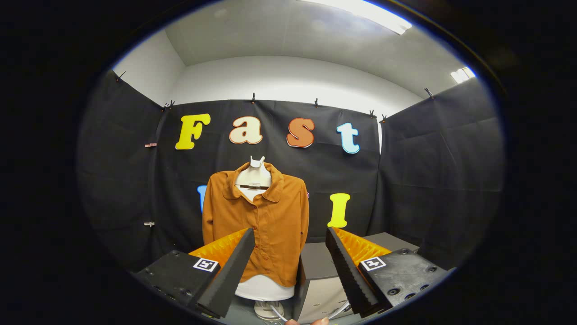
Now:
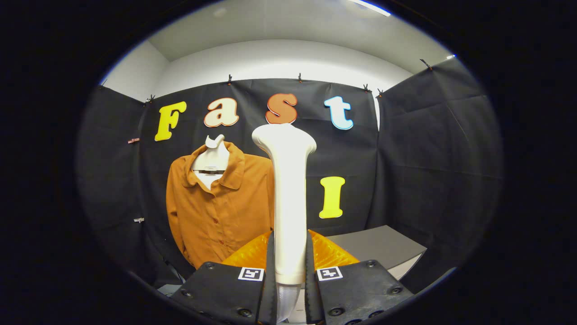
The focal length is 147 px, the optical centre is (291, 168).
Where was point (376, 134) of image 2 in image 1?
[378, 157]
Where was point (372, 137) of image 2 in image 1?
[374, 159]
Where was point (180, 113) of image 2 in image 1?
[204, 125]
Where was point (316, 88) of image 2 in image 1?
[330, 114]
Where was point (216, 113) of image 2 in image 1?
[241, 130]
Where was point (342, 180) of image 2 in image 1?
[348, 196]
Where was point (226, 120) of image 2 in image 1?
[251, 138]
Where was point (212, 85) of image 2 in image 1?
[236, 101]
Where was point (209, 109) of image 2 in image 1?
[234, 125]
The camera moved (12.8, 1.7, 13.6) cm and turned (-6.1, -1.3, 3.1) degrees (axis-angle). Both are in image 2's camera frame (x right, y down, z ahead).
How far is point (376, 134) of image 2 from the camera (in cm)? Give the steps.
In image 1: (378, 157)
Lens distortion: too large to triangulate
Estimated depth ≈ 92.5 cm
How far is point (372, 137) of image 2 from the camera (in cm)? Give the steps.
In image 1: (374, 159)
Lens distortion: too large to triangulate
Estimated depth ≈ 91.7 cm
